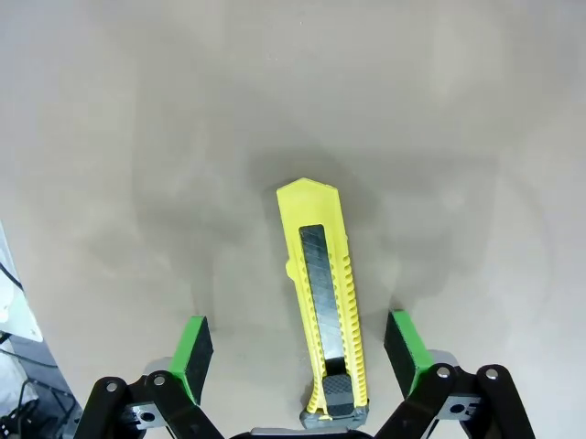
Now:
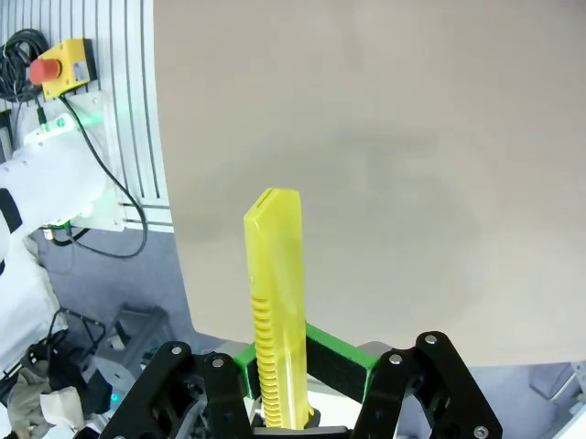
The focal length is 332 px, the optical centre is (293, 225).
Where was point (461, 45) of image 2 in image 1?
[504, 74]
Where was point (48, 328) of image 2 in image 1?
[18, 399]
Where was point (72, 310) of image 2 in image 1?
[40, 381]
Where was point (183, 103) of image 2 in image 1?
[27, 220]
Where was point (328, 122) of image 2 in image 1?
[249, 251]
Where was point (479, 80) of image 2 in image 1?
[534, 143]
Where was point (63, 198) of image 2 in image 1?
out of view
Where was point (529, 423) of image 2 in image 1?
out of view
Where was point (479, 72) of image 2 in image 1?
[534, 127]
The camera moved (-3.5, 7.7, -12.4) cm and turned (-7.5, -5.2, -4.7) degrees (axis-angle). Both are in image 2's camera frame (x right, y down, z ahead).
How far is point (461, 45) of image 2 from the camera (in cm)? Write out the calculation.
In image 1: (504, 74)
Lens distortion: too large to triangulate
Depth ≈ 21.2 cm
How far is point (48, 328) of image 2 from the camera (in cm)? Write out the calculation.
In image 1: (18, 399)
Lens distortion: too large to triangulate
Depth ≈ 201.2 cm
